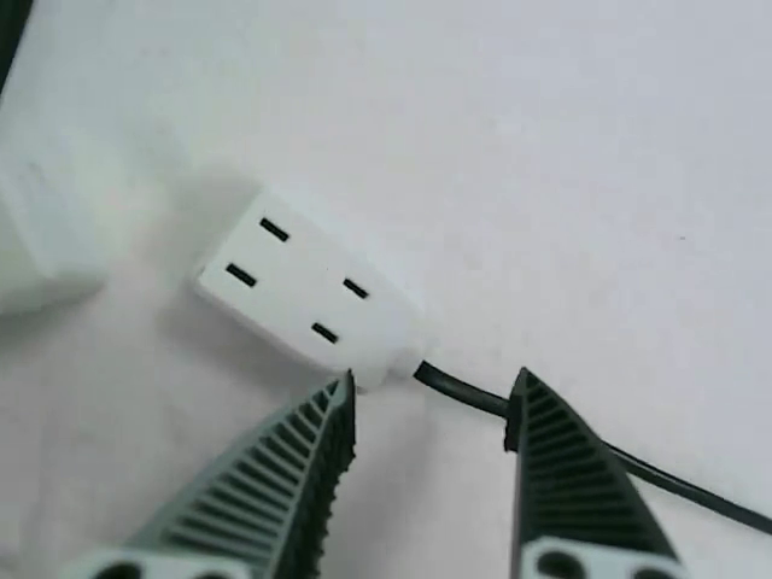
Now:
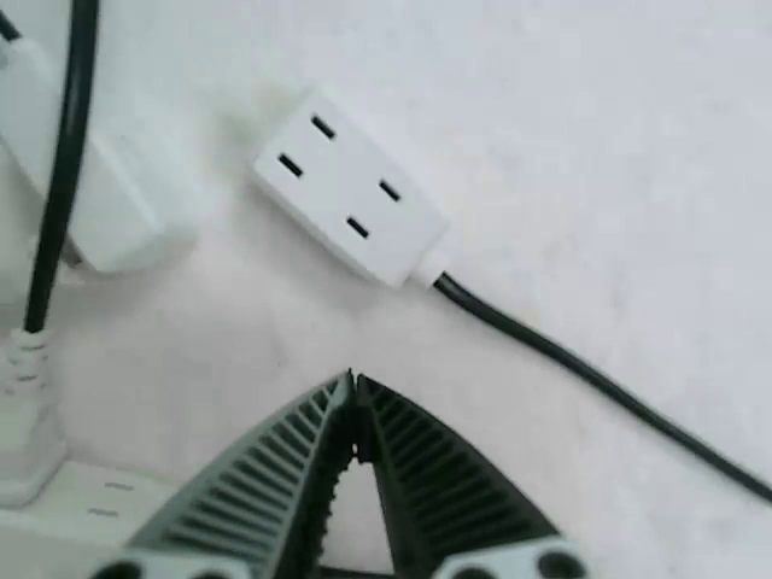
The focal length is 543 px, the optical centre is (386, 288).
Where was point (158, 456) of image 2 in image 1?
[12, 533]
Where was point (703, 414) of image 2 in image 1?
hidden
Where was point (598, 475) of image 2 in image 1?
out of view
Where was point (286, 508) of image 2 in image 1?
on the gripper
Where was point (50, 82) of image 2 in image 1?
out of view
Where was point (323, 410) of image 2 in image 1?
on the gripper
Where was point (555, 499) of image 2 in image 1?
out of view
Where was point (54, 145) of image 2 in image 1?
out of view
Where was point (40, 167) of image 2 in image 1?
out of view
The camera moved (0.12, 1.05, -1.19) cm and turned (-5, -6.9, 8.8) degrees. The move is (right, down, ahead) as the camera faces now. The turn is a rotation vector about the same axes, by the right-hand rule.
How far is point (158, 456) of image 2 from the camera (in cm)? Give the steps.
In image 1: (12, 533)
Lens distortion: small
With the camera's turn undone = (12, 533) rotated by (5, 6.9, -8.8) degrees = (146, 508)
Disparity in y = 508 − 456 = 52 px
Pixels from centre = 508 − 288 = 220 px
Depth = (focal length × move down − pixels from centre × move ahead) ÷ disparity = (543 × 1.05 − 220 × (-1.19)) ÷ 52 = (570.15 − (-261.8)) ÷ 52 = 831.95 ÷ 52 = 16.0 cm
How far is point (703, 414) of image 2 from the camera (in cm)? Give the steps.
In image 1: hidden, so can't triangulate
Depth by eye ≈ 17.0 cm
